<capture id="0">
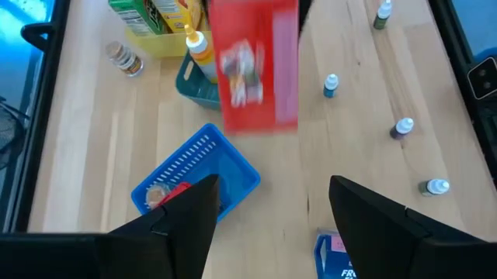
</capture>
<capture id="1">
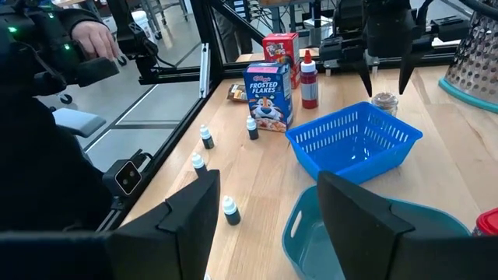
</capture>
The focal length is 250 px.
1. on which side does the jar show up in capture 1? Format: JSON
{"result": "right"}
